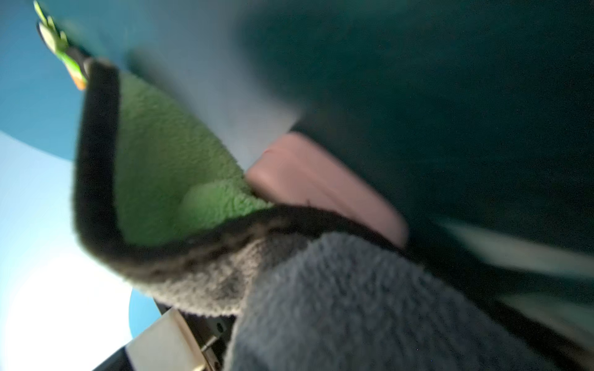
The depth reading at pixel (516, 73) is 3.9 cm.
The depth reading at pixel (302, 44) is 5.9 cm.
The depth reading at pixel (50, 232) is 54.6 cm.
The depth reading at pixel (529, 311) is 7.2 cm.
